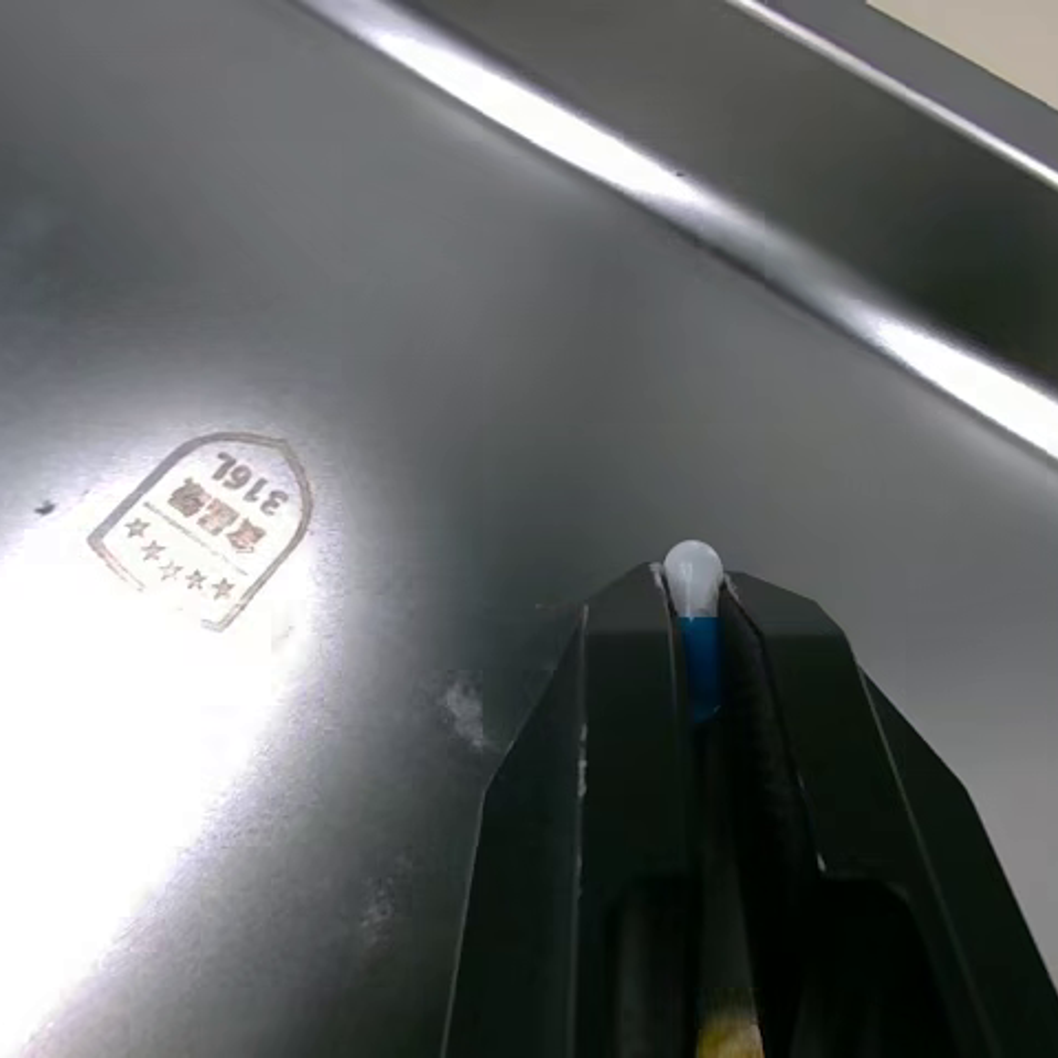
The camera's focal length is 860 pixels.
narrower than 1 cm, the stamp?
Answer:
No.
